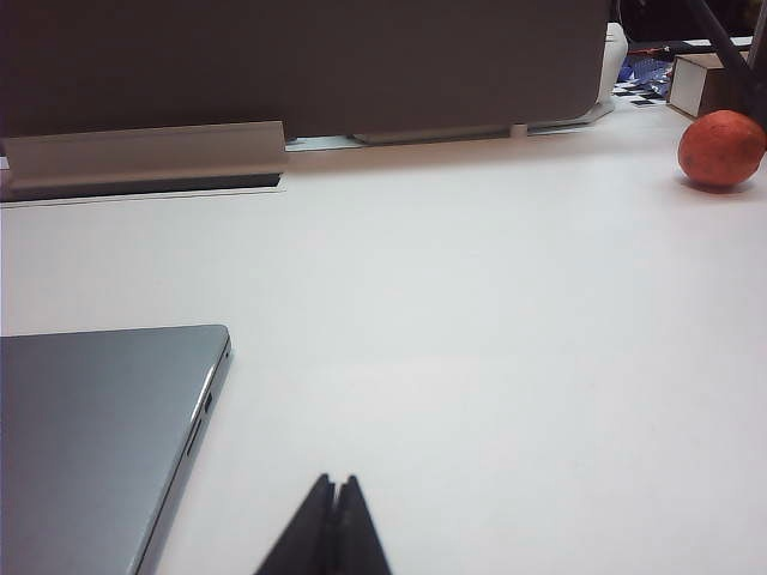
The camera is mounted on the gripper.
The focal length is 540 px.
is the laptop at pixel column 108, row 410 more right than the gripper fingers
Yes or no?
=> no
I want to know how far the laptop at pixel column 108, row 410 is from the camera. In inches, please.
=> It's roughly 12.0 in from the lens.
